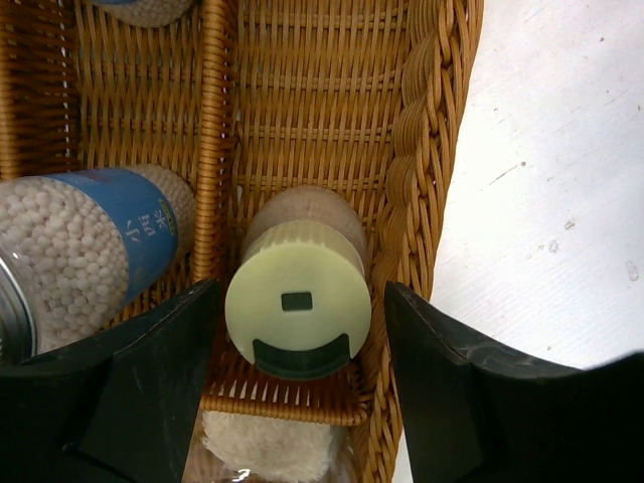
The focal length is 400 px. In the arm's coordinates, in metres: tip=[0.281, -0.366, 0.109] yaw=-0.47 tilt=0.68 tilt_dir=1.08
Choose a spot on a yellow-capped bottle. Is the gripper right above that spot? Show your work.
Yellow-capped bottle: pixel (298, 302)
Spot straight below the gripper: (300, 289)
Offset right in the picture: about 0.000 m
Offset up in the picture: about 0.005 m, ignoring height (the point only appears below the landing spot because of the viewpoint)
Picture right, in the arm's axes = (cos(yaw), sin(yaw)) = (cos(-0.47), sin(-0.47)) = (0.892, -0.453)
Picture up, in the arm's axes = (-sin(yaw), cos(yaw)) = (0.453, 0.892)
Move = offset right * picture right + offset up * picture up = 0.000 * (0.892, -0.453) + 0.005 * (0.453, 0.892) = (0.002, 0.004) m
Goal = tip + move = (0.281, -0.366) + (0.002, 0.004) = (0.283, -0.362) m
Distance to move = sqrt(0.002^2 + 0.004^2) = 0.004 m
Lined up (within 0.02 m)? 0.004 < 0.02, so yes
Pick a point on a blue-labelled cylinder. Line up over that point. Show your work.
Blue-labelled cylinder: pixel (101, 242)
Spot straight below the gripper: (300, 289)
Offset right in the picture: about -0.064 m
Offset up in the picture: about 0.022 m
Picture right, in the arm's axes = (cos(yaw), sin(yaw)) = (cos(-0.47), sin(-0.47)) = (0.892, -0.453)
Picture up, in the arm's axes = (-sin(yaw), cos(yaw)) = (0.453, 0.892)
Move = offset right * picture right + offset up * picture up = -0.064 * (0.892, -0.453) + 0.022 * (0.453, 0.892) = (-0.047, 0.049) m
Goal = tip + move = (0.281, -0.366) + (-0.047, 0.049) = (0.234, -0.317) m
Distance to move = sqrt((-0.047)^2 + 0.049^2) = 0.068 m
Lined up to begin with (within 0.02 m)? 0.068 >= 0.02, so no
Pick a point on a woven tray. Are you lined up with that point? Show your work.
Woven tray: pixel (428, 151)
Spot straight below the gripper: (300, 289)
Offset right in the picture: about 0.052 m
Offset up in the picture: about 0.051 m
Picture right, in the arm's axes = (cos(yaw), sin(yaw)) = (cos(-0.47), sin(-0.47)) = (0.892, -0.453)
Picture up, in the arm's axes = (-sin(yaw), cos(yaw)) = (0.453, 0.892)
Move = offset right * picture right + offset up * picture up = 0.052 * (0.892, -0.453) + 0.051 * (0.453, 0.892) = (0.069, 0.022) m
Goal = tip + move = (0.281, -0.366) + (0.069, 0.022) = (0.350, -0.344) m
Distance to move = sqrt(0.069^2 + 0.022^2) = 0.072 m
Lined up (within 0.02 m)? 0.072 >= 0.02, so no
